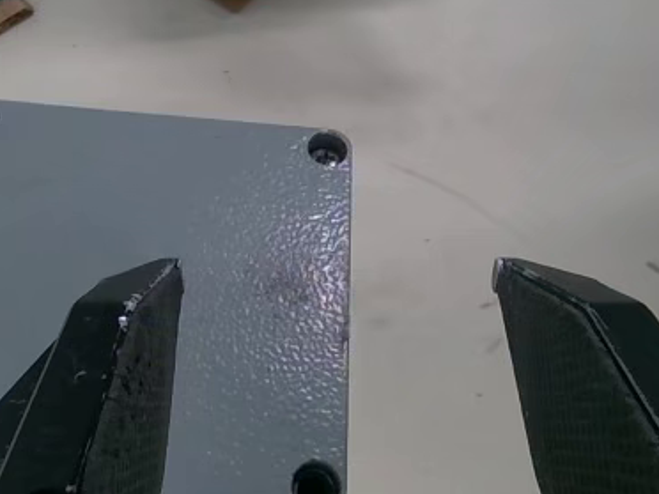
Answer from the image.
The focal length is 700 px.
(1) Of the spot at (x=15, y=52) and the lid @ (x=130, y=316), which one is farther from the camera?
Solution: the spot at (x=15, y=52)
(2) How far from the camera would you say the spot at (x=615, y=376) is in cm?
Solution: 6.9 centimetres
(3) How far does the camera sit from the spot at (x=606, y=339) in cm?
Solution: 7.2 centimetres
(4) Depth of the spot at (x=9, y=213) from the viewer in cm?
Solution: 12.0 centimetres
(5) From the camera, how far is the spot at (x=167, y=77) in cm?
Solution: 20.7 centimetres
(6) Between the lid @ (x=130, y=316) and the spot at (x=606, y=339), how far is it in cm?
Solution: 4.9 centimetres
